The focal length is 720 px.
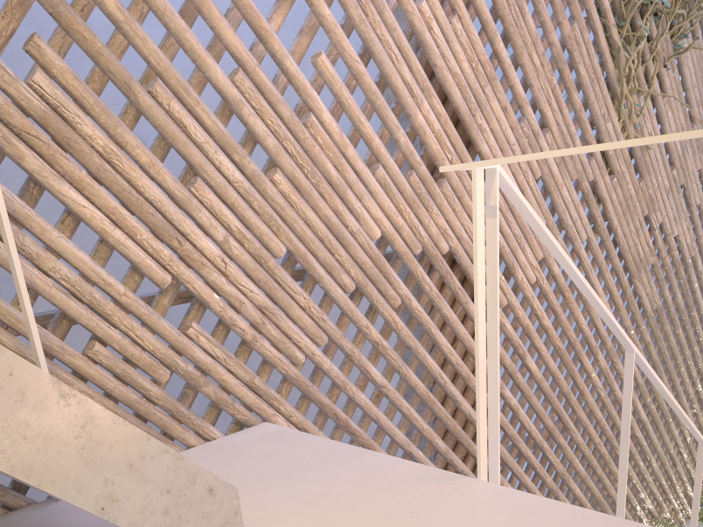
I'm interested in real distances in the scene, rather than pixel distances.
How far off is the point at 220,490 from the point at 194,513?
0.15ft

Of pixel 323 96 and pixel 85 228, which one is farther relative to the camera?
pixel 323 96

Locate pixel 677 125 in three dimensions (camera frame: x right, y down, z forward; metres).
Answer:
(1.31, -0.51, 3.30)

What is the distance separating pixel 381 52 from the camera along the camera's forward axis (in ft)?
6.45

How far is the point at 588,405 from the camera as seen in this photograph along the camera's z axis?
291 centimetres

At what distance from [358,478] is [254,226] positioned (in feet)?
2.15

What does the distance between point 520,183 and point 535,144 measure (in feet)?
0.42

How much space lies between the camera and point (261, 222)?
168cm

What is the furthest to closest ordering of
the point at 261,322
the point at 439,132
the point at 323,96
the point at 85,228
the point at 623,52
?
the point at 323,96 > the point at 85,228 > the point at 623,52 > the point at 439,132 > the point at 261,322

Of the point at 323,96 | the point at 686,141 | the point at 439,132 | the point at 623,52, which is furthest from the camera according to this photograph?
the point at 323,96

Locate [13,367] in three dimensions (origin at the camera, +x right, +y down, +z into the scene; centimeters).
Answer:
(-34, 10, 72)

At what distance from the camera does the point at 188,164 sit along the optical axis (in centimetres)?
157

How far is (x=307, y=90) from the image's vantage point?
179 cm

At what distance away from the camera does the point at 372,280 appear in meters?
1.96

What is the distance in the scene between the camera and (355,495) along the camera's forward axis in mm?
1146

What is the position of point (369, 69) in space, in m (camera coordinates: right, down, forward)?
(0.08, -0.88, 4.05)

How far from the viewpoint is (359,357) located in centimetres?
190

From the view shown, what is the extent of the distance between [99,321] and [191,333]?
21 cm

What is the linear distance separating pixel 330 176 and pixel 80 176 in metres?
0.63

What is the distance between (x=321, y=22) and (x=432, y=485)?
1.10 m

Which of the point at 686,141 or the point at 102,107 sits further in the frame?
the point at 686,141

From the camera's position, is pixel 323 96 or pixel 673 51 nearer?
pixel 673 51

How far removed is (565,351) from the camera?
2.71 m
